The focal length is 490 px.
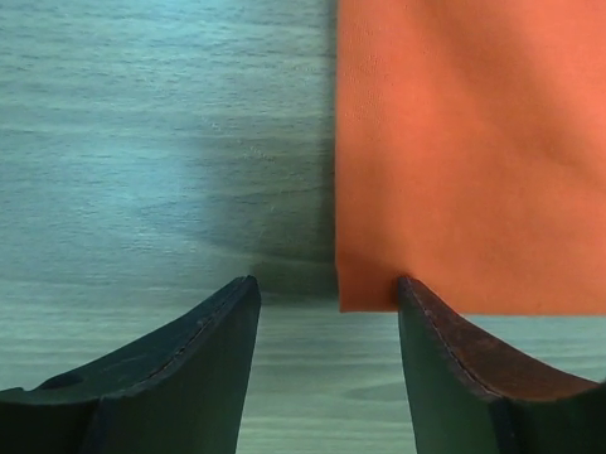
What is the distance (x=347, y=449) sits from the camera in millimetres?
188

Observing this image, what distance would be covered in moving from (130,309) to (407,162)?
98mm

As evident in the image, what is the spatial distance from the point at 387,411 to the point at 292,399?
0.036 m

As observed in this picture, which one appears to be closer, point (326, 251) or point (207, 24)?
point (207, 24)

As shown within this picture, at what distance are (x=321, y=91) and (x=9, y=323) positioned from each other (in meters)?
0.123

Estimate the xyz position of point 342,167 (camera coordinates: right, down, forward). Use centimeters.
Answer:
(1.1, -1.7, 14.0)

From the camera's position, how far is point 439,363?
0.085 m

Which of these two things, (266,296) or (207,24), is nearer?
(207,24)

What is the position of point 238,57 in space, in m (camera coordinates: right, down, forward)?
(-0.016, -0.043, 0.129)

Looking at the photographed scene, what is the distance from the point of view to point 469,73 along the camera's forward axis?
0.128 metres

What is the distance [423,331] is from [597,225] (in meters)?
0.084

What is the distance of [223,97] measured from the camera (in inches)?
5.24

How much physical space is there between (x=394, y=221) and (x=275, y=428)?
92 millimetres

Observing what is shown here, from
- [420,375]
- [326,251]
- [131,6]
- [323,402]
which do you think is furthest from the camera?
[323,402]

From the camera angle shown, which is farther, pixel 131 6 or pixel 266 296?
pixel 266 296

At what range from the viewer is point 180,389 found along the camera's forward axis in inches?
3.20

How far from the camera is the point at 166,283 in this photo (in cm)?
15.7

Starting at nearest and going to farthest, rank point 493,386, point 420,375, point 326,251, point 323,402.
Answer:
1. point 493,386
2. point 420,375
3. point 326,251
4. point 323,402

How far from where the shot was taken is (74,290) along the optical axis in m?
0.158

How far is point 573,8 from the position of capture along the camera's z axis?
0.397 ft

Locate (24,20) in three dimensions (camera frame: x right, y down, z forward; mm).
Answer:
(-68, -50, 126)

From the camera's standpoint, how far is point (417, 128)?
0.135 m

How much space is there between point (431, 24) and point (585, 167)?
0.207 feet
